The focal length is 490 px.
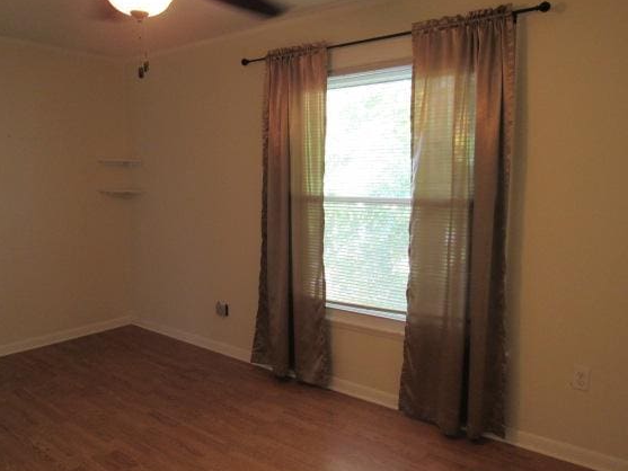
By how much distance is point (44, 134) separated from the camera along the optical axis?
4.06m

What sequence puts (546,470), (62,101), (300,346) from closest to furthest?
(546,470), (300,346), (62,101)

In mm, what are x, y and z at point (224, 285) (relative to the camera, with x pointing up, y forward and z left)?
(-410, 3985, 728)

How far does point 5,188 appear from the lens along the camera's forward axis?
3.86 m

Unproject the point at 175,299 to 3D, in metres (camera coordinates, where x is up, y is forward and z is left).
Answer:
(-0.58, 4.40, 1.26)

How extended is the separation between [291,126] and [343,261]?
0.97m

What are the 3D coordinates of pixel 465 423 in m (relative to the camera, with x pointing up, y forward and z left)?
(-1.05, 2.74, -0.84)

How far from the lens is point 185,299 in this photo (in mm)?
4313

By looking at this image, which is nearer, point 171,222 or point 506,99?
point 506,99

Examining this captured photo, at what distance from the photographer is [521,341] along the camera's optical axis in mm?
2607

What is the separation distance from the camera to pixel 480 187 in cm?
253

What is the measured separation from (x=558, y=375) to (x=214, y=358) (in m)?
2.50

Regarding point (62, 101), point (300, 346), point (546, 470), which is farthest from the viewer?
point (62, 101)

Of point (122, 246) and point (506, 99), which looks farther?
point (122, 246)

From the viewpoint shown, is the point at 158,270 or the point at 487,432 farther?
the point at 158,270

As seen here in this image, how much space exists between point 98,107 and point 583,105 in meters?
3.86

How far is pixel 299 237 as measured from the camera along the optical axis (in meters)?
3.32

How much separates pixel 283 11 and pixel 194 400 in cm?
260

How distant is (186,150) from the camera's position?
4157 mm

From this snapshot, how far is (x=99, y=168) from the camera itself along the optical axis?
14.7ft

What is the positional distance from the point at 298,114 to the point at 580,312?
6.60ft

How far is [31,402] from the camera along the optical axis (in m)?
3.09

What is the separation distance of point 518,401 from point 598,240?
94 centimetres
